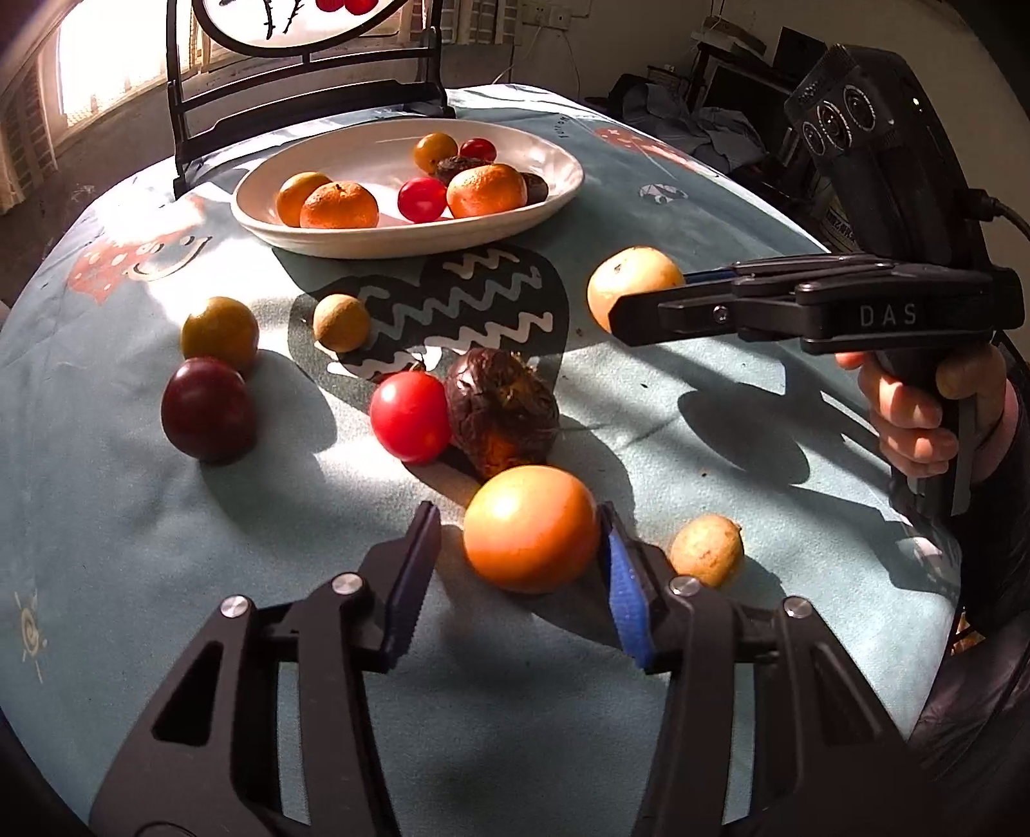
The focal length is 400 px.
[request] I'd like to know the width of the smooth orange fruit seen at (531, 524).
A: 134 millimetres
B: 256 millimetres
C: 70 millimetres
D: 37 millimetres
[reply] D
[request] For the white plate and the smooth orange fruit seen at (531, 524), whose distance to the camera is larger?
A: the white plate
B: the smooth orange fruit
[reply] A
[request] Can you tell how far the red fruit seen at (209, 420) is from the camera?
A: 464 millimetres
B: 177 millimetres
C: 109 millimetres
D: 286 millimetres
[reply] C
